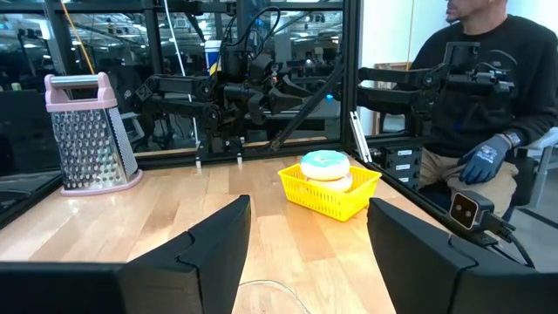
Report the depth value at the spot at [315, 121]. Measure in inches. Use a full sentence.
The distance from the camera to the spot at [315, 121] is 40.2 in.
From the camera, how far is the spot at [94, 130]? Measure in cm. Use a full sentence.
The spot at [94, 130] has a depth from the camera of 57.4 cm.
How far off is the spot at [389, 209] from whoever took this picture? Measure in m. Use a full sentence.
From the viewpoint of this photo, the spot at [389, 209] is 0.092 m away.
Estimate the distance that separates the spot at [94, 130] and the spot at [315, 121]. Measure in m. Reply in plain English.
Straight-line distance, the spot at [94, 130] to the spot at [315, 121]: 0.678 m.
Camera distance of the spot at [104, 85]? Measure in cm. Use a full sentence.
The distance from the camera to the spot at [104, 85] is 57.3 cm.
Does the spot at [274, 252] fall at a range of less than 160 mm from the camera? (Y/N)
N.
